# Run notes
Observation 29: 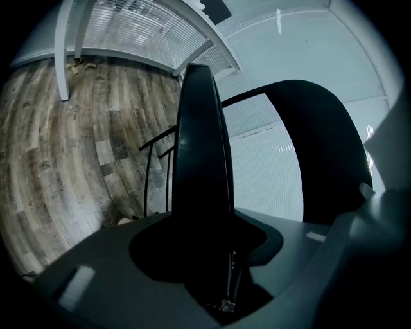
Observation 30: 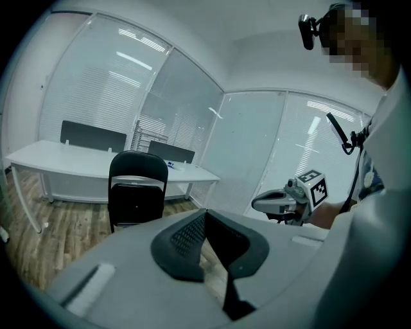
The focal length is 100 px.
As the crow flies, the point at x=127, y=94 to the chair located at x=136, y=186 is 1046mm.
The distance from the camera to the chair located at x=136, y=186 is 624mm.
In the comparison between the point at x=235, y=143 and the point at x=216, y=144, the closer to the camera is the point at x=235, y=143.
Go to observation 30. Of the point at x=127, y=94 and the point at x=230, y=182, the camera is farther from the point at x=230, y=182.
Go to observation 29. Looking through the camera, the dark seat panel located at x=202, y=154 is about 88mm away.
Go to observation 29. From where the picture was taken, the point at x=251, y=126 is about 833mm away.
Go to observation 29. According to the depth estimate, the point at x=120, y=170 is 490mm from the camera.
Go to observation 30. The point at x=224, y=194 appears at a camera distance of 1502mm.
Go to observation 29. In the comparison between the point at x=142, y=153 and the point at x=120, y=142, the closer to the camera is the point at x=120, y=142.
